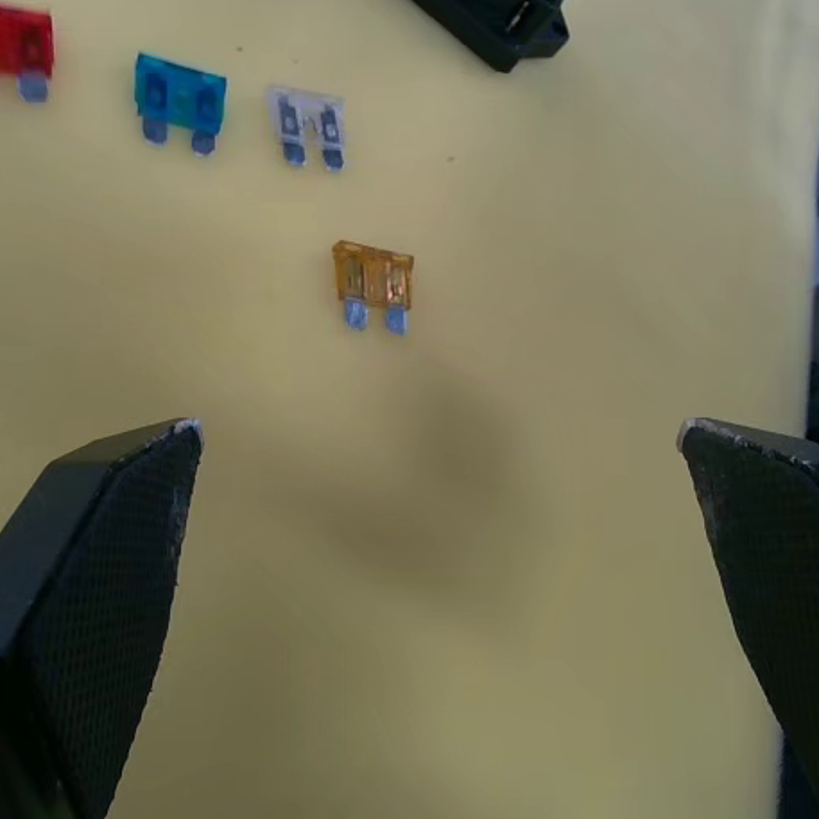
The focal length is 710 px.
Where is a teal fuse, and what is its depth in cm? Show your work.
Position in the image: (178, 94)
Opposite edges: (136, 94), (221, 120)
Span in pixels = √((221 - 136)² + (120 - 94)²) = 89 px
Physical span ≈ 1.8 cm
Distance = focal length × physical span / span in pixels = 710 × 1.8 / 89 = 14.4 cm
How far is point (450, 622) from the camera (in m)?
0.128
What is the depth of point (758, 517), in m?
0.084
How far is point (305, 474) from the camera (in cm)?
12.7
